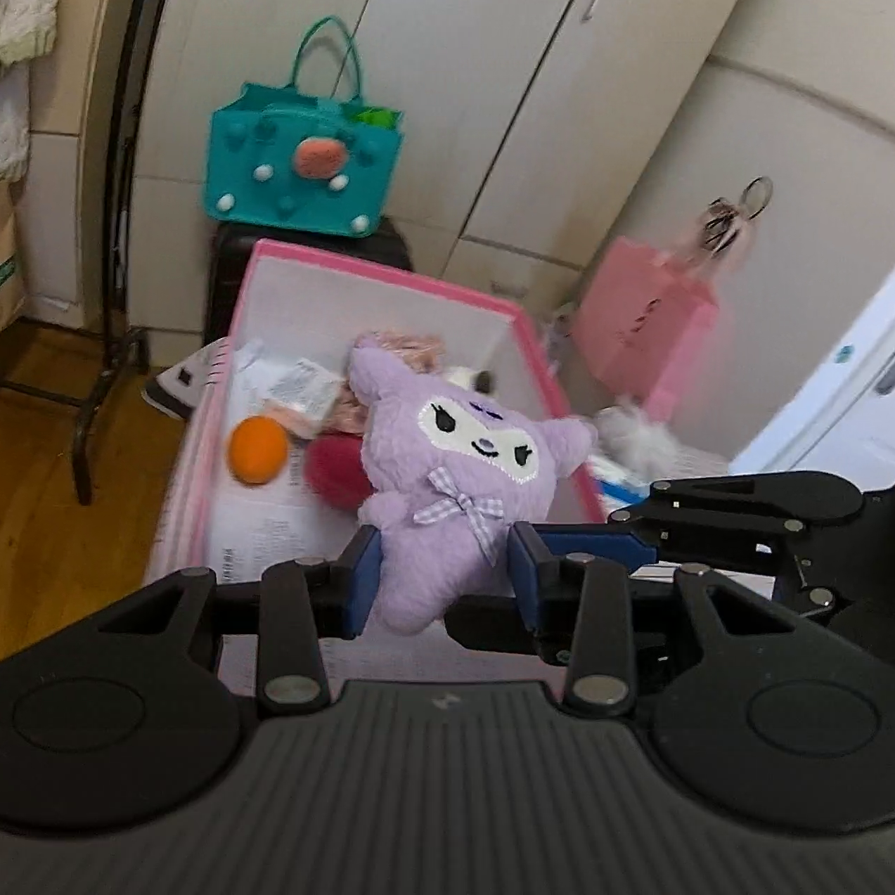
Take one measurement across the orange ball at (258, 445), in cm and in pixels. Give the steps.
Physical size: about 4.4 cm
Opposite edges: (252, 486), (263, 415)
Apparent size = sqrt((263 - 252)^2 + (486 - 415)^2) = 72 px
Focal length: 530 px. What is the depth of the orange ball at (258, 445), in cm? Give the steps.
Distance = focal length * physical size / apparent size = 530 * 4.4 / 72 = 32.4 cm
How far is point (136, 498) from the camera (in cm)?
91.8
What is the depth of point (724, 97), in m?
0.846
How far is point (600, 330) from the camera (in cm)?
102.9
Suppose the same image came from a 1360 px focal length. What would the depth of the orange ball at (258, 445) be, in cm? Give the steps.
Distance = focal length * physical size / apparent size = 1360 * 4.4 / 72 = 83.1 cm
